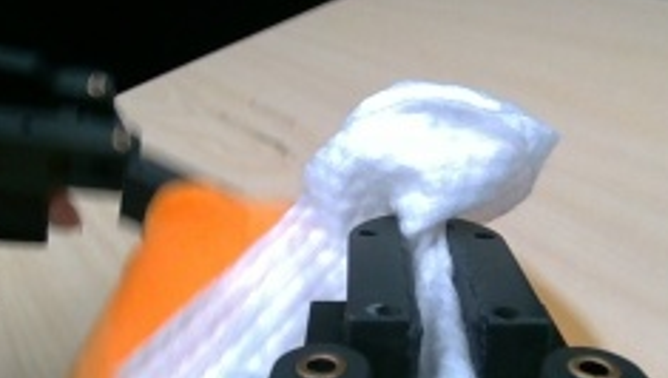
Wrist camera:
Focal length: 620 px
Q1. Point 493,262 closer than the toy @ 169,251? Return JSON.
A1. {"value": true}

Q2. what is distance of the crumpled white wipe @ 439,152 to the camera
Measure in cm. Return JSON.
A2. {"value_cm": 12.0}

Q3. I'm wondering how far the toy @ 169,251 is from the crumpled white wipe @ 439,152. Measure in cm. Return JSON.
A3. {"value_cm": 6.4}

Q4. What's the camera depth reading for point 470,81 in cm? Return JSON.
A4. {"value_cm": 42.9}

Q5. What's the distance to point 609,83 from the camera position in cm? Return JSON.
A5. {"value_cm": 39.2}

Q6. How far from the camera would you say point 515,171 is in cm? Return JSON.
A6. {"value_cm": 12.3}

